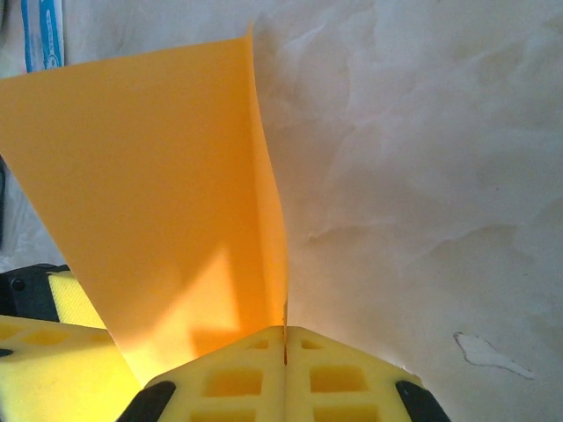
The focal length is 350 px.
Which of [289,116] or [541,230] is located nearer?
[541,230]

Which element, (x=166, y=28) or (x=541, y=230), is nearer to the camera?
(x=541, y=230)

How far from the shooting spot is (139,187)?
97 mm

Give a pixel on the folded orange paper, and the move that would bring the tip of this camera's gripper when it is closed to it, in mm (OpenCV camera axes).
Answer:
(158, 193), offset (-36, -41, 6)

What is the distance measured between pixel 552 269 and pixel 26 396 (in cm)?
12.5

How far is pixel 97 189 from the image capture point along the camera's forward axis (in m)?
0.091

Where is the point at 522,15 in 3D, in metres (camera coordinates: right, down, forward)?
(0.053, -0.044, 0.075)

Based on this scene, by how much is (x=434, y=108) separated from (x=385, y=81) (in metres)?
0.016

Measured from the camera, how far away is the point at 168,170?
0.101m

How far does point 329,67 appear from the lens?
10.7 centimetres

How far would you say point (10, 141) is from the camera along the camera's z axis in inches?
3.13

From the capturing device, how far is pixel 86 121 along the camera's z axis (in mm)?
88

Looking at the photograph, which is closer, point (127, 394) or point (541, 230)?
point (541, 230)

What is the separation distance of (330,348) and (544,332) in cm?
4.7

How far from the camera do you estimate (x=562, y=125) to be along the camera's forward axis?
71mm

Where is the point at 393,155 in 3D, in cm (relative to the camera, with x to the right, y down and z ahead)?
(3.1, -1.6, 9.5)

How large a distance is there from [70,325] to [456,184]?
118mm

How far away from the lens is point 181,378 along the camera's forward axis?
65 millimetres
